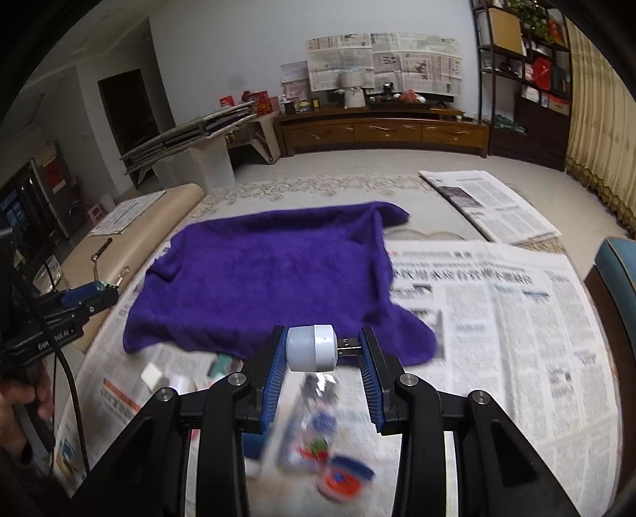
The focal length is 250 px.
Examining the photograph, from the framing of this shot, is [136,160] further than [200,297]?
Yes

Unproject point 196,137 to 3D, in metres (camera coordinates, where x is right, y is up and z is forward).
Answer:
(-0.711, 0.756, 1.091)

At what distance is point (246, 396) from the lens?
0.067 m

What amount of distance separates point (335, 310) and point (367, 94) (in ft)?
6.797

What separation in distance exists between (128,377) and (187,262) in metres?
0.211

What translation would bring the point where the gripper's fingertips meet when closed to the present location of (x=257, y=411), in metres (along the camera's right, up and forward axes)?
(-0.020, -0.004, -0.068)

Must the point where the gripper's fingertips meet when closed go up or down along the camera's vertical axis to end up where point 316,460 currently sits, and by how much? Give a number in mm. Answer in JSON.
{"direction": "down", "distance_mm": 100}

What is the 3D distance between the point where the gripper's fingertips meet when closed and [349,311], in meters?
0.128

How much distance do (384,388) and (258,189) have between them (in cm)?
55.5

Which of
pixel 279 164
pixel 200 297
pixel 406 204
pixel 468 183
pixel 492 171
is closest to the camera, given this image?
pixel 200 297

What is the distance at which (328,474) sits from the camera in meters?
0.134

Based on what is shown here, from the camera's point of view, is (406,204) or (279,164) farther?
(279,164)

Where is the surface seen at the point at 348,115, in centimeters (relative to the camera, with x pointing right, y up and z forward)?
(20.9, 129.6, 172.7)

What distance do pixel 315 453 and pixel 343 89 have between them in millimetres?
2157

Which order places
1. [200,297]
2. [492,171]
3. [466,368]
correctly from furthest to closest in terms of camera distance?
[492,171], [200,297], [466,368]

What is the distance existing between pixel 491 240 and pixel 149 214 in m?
0.699

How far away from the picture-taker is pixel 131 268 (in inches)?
14.90

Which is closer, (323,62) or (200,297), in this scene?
(200,297)

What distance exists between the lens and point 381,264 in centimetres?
25.4

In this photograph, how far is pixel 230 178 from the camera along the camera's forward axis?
1.653 meters

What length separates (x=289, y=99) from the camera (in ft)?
6.010

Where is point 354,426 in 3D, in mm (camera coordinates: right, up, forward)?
(26, -129, 174)

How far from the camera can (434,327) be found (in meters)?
0.228

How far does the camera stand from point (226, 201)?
529 millimetres

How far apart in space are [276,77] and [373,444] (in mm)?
2690

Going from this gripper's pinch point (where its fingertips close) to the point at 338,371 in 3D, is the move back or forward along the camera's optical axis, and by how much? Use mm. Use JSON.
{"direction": "forward", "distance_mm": 84}

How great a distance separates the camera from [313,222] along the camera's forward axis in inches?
14.22
